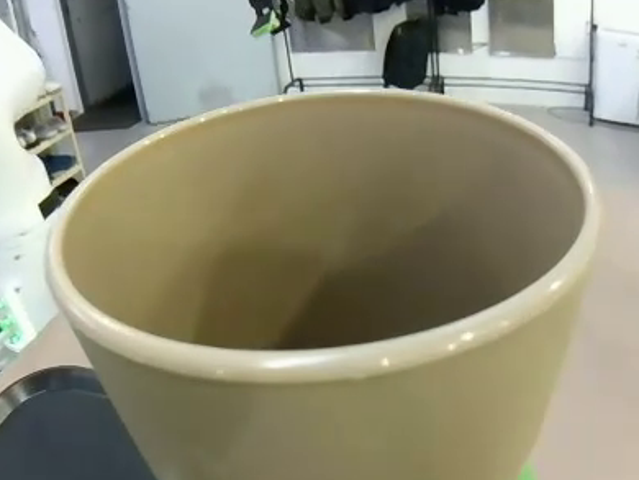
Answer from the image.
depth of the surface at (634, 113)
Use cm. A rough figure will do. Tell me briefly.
Estimated at 332 centimetres.
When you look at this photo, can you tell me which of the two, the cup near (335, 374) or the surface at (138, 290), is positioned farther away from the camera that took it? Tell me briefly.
The surface at (138, 290), by depth.
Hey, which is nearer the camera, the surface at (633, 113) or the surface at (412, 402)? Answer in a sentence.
It looks like the surface at (412, 402) is nearer.
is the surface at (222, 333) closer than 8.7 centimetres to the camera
No
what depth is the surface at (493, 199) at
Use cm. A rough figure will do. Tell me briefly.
10 centimetres or so.
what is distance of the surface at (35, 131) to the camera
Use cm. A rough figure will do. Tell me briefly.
Maybe 315 centimetres.
